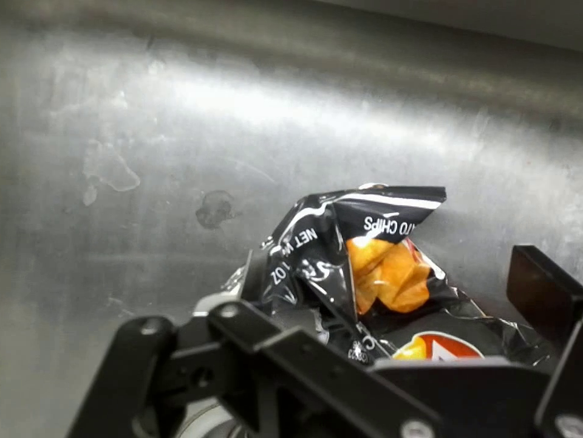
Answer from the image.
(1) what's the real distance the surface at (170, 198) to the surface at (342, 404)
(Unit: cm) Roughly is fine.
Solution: 20 centimeters
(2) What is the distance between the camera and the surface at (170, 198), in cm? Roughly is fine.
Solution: 26 centimeters
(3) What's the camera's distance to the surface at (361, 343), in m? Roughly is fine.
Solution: 0.17 meters
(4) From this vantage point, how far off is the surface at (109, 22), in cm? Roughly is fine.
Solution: 24 centimeters
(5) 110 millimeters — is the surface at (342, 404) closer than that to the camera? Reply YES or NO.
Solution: YES
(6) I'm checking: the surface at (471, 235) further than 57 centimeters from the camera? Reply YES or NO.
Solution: NO
